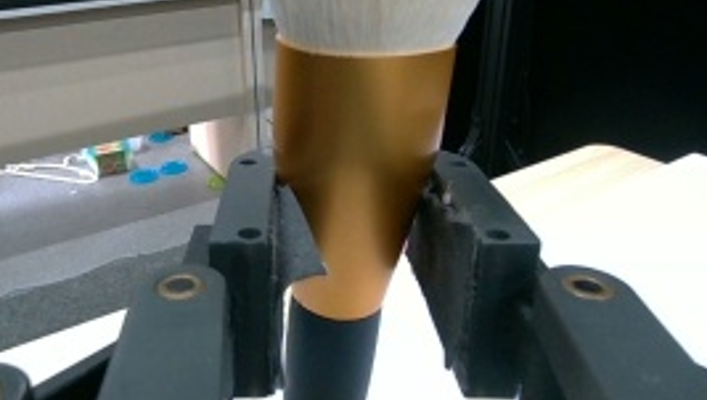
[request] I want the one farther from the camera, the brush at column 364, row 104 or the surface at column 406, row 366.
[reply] The surface at column 406, row 366, I'd say.
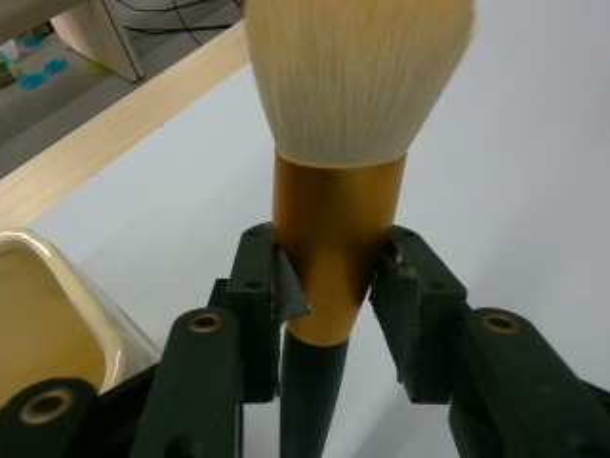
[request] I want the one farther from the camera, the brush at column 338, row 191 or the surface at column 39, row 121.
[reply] The surface at column 39, row 121, I'd say.
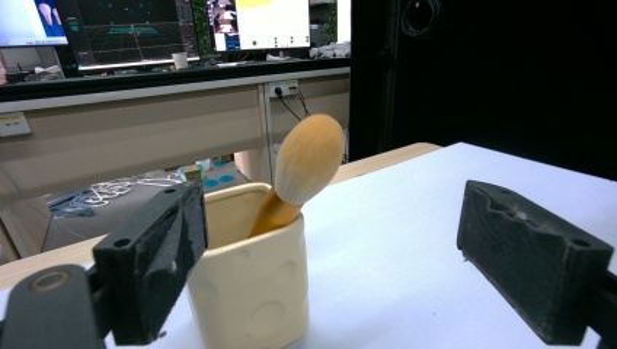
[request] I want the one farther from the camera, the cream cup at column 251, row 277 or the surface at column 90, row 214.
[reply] The surface at column 90, row 214, I'd say.
